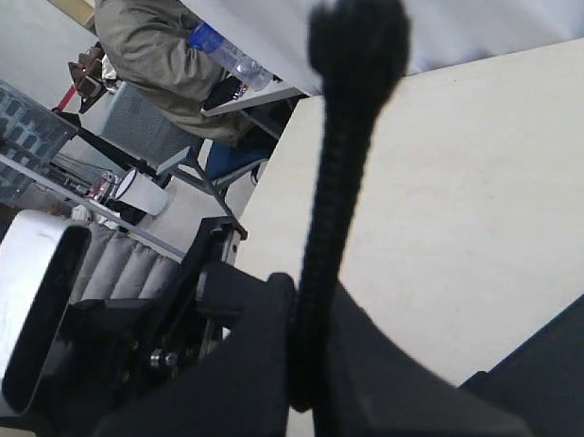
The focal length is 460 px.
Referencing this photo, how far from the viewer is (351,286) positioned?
48.7cm

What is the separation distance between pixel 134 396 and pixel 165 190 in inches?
99.54

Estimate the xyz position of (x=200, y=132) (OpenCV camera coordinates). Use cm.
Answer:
(-23.6, -22.2, 119.3)

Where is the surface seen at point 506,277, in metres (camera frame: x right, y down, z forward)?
(0.168, 0.046, 0.372)

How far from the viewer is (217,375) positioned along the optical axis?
0.070 meters

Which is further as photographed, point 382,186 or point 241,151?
point 241,151

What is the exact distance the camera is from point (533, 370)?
0.271 m

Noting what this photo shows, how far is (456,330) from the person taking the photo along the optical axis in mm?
381

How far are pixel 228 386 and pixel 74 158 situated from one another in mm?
3141

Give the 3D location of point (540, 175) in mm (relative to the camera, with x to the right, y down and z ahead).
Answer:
(207, -37, 394)

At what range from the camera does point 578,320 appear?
265 mm

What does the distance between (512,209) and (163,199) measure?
2344mm

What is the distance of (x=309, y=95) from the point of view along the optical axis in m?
0.732

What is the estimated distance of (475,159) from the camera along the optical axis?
44.7 cm

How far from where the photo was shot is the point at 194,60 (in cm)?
105.1

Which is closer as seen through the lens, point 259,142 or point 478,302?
point 478,302

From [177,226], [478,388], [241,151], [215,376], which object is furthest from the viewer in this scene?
[177,226]

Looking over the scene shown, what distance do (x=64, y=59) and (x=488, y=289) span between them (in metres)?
3.078

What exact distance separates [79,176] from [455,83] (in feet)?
9.233

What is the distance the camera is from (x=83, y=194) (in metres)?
2.898

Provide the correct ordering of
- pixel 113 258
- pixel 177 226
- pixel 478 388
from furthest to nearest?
pixel 177 226 > pixel 113 258 > pixel 478 388

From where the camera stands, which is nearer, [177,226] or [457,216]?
[457,216]

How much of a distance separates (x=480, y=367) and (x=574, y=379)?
103 mm
